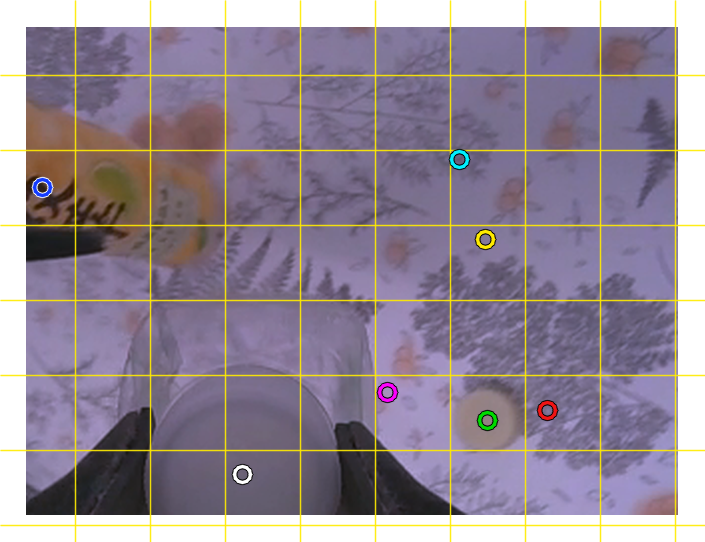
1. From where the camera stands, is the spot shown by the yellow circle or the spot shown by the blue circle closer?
spot shown by the blue circle
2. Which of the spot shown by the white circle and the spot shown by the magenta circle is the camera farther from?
spot shown by the magenta circle
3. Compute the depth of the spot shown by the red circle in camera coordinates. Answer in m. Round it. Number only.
0.37
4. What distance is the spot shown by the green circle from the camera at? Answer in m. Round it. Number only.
0.38
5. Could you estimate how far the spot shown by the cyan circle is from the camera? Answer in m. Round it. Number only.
0.41
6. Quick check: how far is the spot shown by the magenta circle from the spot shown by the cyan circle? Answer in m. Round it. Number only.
0.12
